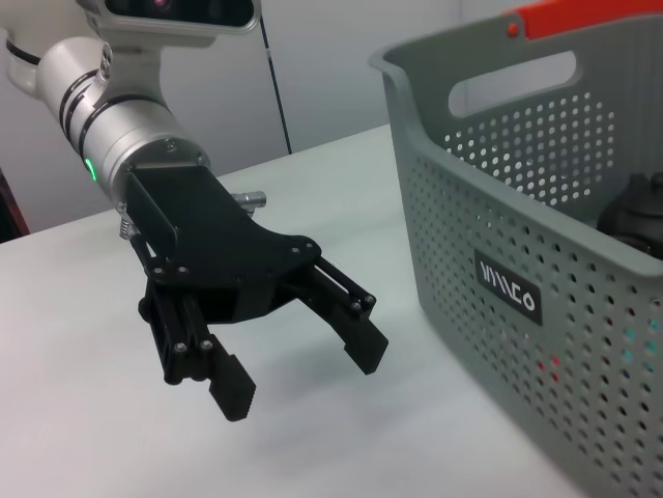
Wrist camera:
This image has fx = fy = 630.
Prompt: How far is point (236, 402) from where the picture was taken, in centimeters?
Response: 27.7 cm.

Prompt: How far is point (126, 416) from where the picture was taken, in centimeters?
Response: 45.1 cm.

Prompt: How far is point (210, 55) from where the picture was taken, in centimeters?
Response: 86.6 cm.

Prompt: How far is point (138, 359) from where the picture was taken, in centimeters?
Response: 51.0 cm.

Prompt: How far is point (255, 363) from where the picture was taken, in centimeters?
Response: 47.5 cm.

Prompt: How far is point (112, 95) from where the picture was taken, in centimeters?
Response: 38.9 cm.

